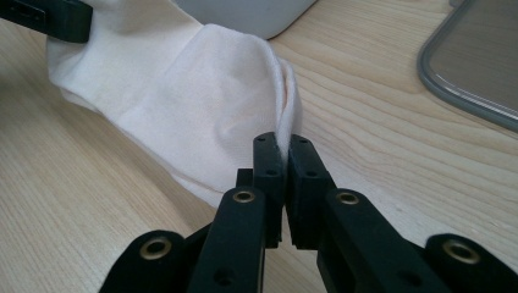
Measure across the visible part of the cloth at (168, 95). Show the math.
Physical span ≈ 7.4 cm
Edges: (135, 140), (220, 27)
Span in pixels = √((220 − 135)² + (140 − 27)²) = 141 px
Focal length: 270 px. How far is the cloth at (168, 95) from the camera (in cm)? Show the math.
Depth = focal length × physical span ÷ span in pixels = 270 × 7.4 ÷ 141 = 14.2 cm
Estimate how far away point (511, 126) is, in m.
0.147
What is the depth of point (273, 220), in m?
0.077
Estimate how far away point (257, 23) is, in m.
0.195
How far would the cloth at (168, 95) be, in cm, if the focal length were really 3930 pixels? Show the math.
Depth = focal length × physical span ÷ span in pixels = 3930 × 7.4 ÷ 141 = 206.3 cm
